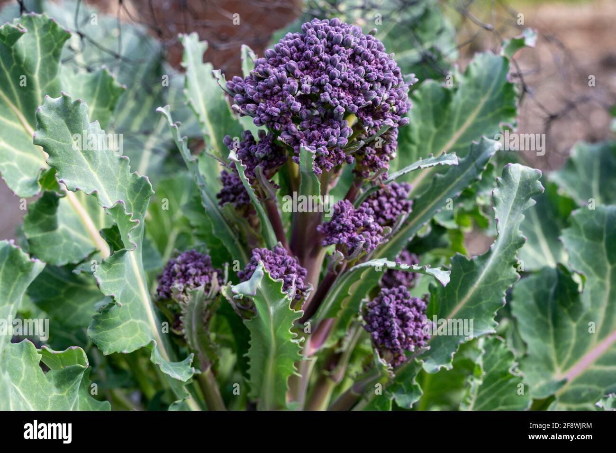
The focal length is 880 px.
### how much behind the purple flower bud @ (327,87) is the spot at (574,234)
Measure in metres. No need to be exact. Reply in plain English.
Looks like 0.14m.

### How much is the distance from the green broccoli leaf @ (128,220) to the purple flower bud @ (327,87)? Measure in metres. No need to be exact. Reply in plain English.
Just about 0.11m.

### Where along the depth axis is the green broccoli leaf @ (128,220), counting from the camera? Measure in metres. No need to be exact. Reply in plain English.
The green broccoli leaf @ (128,220) sits about 0.41m away.

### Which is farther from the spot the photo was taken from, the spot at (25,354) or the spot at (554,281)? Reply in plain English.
Looks like the spot at (554,281).

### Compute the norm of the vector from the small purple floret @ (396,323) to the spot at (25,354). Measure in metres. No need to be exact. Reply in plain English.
~0.18m

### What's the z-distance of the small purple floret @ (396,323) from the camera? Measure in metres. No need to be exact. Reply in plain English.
Its depth is about 0.45m.

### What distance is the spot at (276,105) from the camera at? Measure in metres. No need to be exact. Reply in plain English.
The camera is 0.41m from the spot at (276,105).

